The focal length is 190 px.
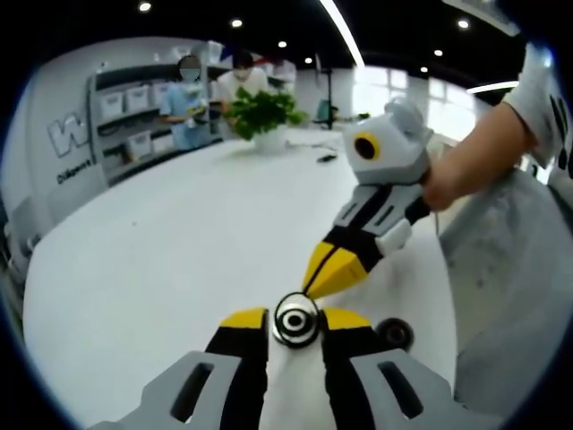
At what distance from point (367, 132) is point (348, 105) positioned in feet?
16.254

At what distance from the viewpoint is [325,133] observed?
144.4 cm

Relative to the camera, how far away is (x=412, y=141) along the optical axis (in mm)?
133

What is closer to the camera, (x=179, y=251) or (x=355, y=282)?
(x=355, y=282)

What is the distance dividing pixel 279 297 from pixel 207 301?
3.26 inches

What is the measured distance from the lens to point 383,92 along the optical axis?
11.576ft

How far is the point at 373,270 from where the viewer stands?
0.726 feet

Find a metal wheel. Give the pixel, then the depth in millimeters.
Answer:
(297, 322), 150 millimeters

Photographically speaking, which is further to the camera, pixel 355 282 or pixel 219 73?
pixel 219 73

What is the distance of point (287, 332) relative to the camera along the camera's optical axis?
0.462ft

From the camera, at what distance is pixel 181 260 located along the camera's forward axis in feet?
0.787

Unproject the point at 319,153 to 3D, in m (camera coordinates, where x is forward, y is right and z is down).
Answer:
(0.775, 0.117, -0.283)

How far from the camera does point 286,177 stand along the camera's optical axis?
1.691ft

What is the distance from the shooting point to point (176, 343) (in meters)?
0.135

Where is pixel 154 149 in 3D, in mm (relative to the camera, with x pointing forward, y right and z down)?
(1721, -1635, -841)

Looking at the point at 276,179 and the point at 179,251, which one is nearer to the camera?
the point at 179,251

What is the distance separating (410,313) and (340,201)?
0.881ft

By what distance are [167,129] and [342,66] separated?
14.428 ft
